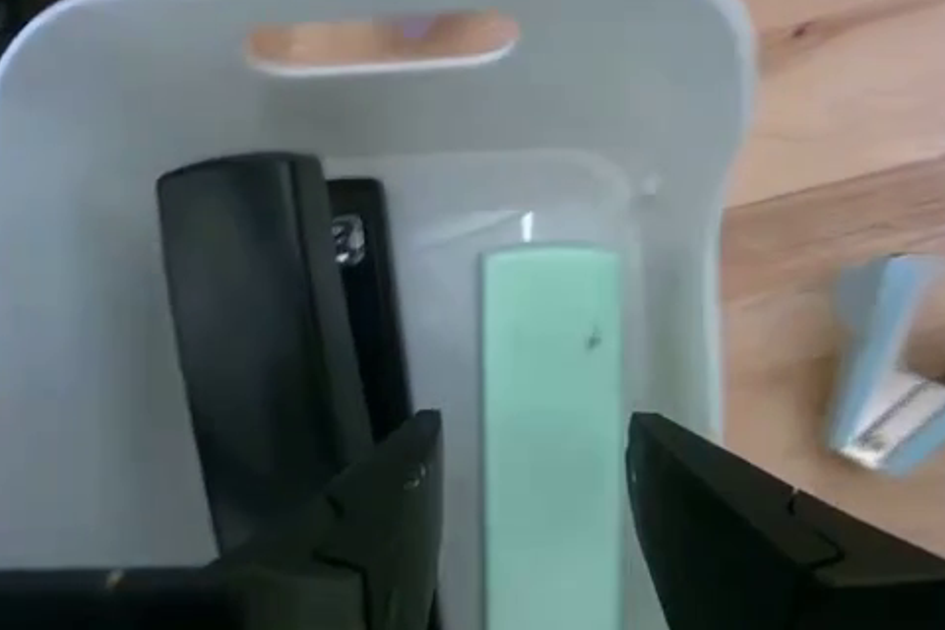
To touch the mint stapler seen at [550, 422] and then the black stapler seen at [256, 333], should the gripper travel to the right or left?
left
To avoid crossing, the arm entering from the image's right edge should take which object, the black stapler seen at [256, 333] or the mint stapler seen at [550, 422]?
the mint stapler
